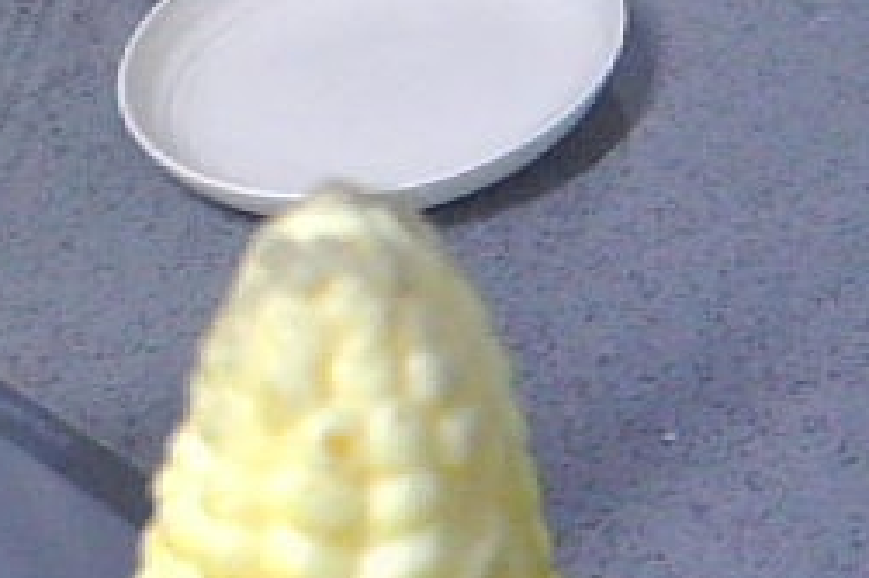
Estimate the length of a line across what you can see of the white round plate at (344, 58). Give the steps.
Real size ≈ 20.6 cm
Endpoints: (121, 63), (616, 52)
Apparent size = √((616 - 121)² + (63 - 52)²) = 495 px
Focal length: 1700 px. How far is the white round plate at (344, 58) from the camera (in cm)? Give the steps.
Distance = focal length · real size / apparent size = 1700 · 20.6 / 495 = 70.7 cm
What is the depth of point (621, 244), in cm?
62.5
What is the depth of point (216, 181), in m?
0.67
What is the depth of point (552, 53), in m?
0.69
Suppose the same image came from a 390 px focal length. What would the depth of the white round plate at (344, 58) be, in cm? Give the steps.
Distance = focal length · real size / apparent size = 390 · 20.6 / 495 = 16.2 cm
